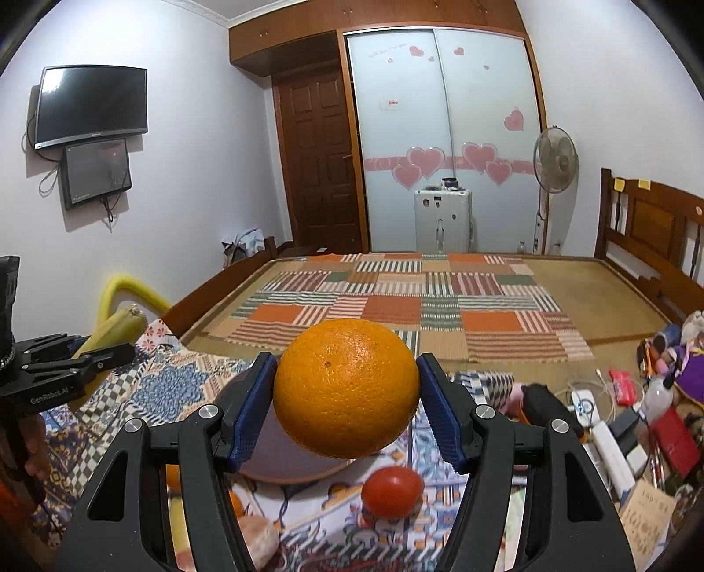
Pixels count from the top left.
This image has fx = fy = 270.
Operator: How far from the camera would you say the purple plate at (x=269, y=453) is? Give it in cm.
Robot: Close to 22.5 cm.
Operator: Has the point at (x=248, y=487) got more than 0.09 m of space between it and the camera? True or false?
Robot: True.
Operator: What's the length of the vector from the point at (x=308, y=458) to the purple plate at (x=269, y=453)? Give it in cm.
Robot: approx 4.0 cm
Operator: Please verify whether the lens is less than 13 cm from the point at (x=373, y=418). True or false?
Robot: True.
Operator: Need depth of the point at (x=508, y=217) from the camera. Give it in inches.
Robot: I'd say 70.6 in.
